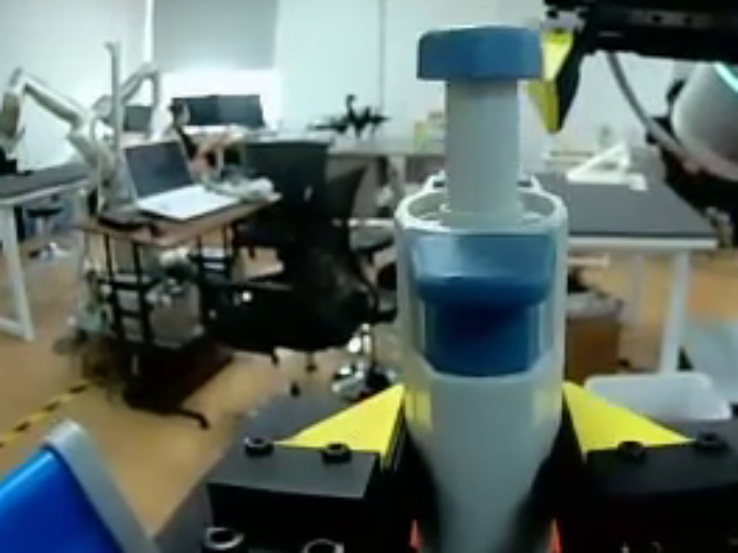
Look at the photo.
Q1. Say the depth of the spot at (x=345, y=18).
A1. About 510.1 cm

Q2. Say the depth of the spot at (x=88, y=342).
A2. About 277.9 cm

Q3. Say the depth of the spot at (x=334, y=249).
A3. About 205.9 cm

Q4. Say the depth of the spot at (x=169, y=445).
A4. About 199.9 cm

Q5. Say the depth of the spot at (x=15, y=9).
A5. About 415.8 cm

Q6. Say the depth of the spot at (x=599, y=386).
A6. About 173.7 cm

